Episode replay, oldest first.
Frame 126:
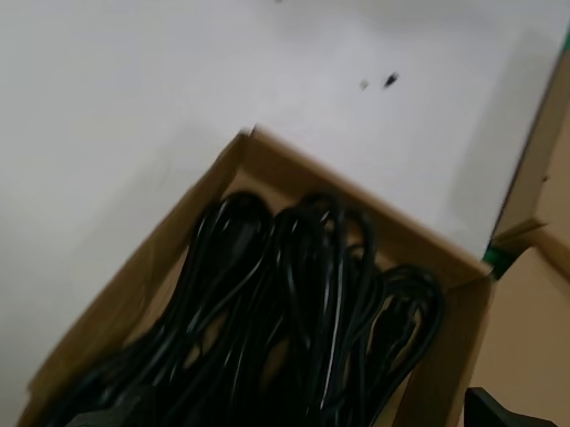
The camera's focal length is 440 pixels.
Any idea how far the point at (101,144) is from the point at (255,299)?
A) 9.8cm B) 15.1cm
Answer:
B)
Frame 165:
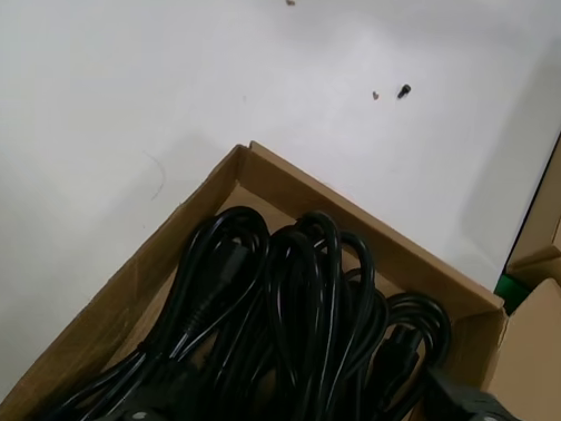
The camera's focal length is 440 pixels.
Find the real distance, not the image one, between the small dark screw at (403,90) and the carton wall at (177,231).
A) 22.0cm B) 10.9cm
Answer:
A)
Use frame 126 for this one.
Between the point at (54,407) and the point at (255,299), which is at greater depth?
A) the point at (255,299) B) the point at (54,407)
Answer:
A)
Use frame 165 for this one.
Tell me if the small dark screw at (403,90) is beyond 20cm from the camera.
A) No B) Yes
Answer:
B)
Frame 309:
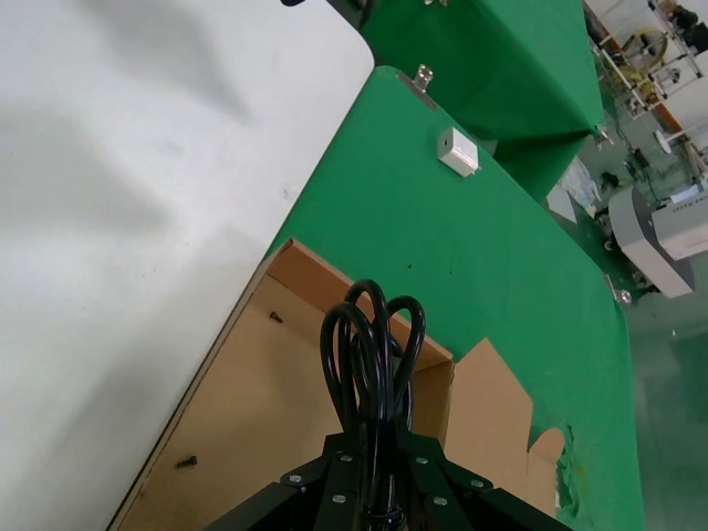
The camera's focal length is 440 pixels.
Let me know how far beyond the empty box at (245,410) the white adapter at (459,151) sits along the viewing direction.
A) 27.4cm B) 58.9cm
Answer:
A)
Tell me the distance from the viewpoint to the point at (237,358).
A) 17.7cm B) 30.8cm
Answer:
B)
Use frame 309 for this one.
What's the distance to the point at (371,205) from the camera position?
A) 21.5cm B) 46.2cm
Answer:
B)
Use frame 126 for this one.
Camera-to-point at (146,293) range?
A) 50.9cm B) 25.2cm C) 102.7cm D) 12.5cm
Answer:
B)
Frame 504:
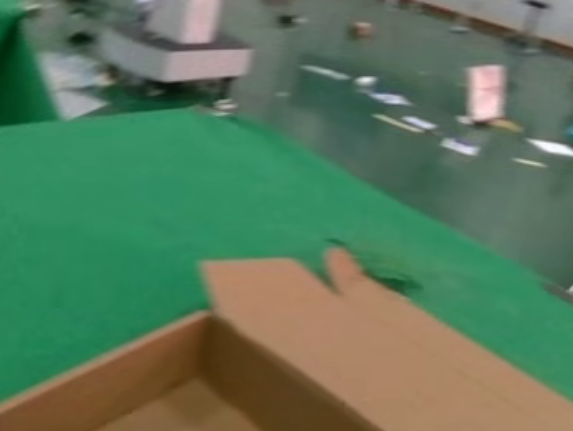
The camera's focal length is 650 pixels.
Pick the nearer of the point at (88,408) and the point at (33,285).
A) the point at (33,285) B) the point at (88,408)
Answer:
B)
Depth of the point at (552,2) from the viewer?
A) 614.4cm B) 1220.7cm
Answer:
A)
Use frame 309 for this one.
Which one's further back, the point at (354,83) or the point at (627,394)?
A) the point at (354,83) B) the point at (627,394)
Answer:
B)
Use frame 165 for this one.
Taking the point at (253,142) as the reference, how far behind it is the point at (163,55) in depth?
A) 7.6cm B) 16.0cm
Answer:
A)
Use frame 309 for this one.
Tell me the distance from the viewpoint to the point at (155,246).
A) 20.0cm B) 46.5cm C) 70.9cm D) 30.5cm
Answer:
D)
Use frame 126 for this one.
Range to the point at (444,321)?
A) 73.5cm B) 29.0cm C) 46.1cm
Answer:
B)
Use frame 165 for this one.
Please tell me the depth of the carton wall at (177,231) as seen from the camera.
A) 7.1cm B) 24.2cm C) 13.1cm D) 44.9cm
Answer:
B)
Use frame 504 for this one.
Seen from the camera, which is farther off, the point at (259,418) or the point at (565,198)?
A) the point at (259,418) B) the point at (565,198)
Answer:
B)
